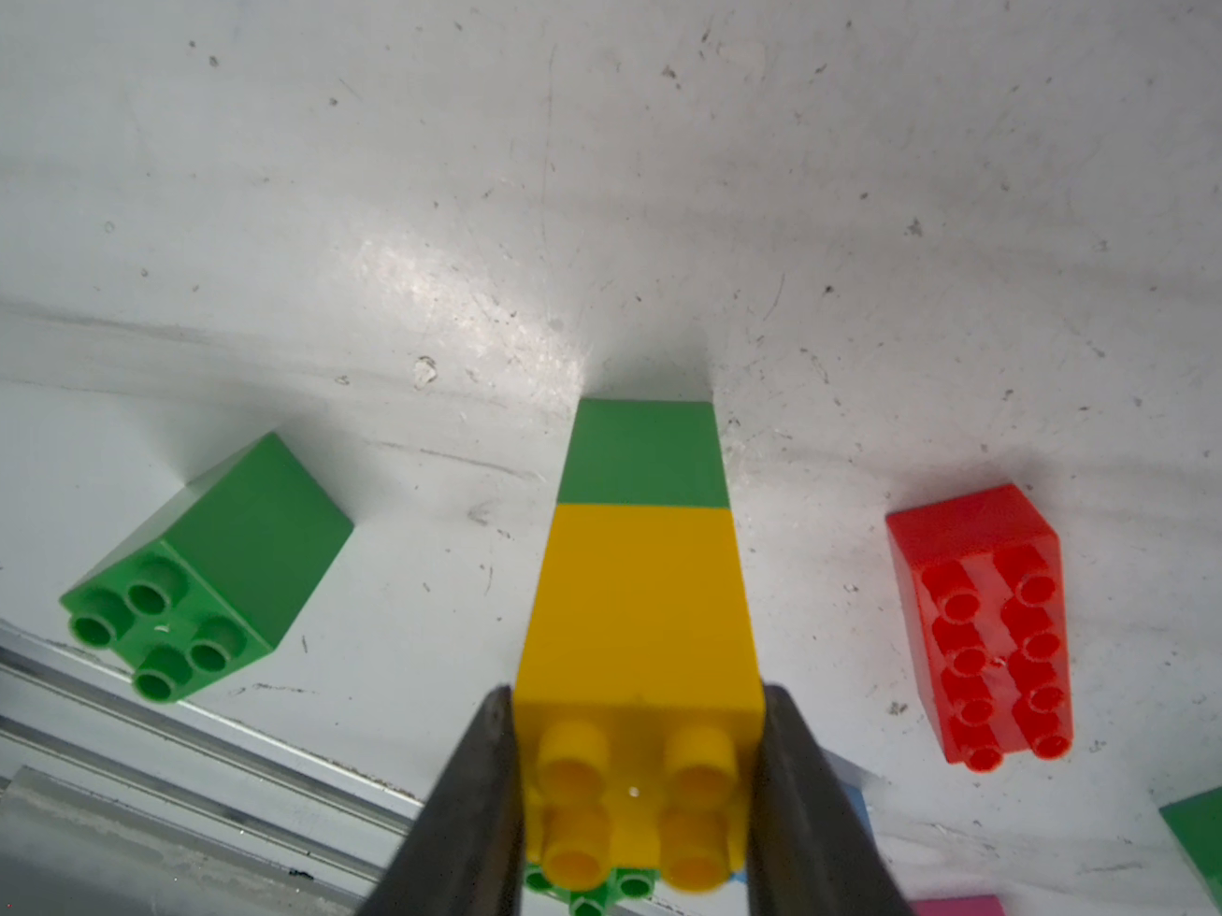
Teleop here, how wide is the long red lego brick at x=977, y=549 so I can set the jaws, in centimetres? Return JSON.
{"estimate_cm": 3.4}

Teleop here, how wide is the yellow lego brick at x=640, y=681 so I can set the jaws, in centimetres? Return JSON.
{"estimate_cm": 3.4}

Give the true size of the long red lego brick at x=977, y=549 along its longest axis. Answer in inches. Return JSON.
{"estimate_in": 2.5}

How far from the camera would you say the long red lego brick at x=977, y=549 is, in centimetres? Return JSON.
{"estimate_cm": 14.1}

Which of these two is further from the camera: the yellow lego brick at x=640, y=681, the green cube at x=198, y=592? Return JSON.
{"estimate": "green cube"}

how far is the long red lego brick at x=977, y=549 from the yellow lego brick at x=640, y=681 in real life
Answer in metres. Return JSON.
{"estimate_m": 0.091}

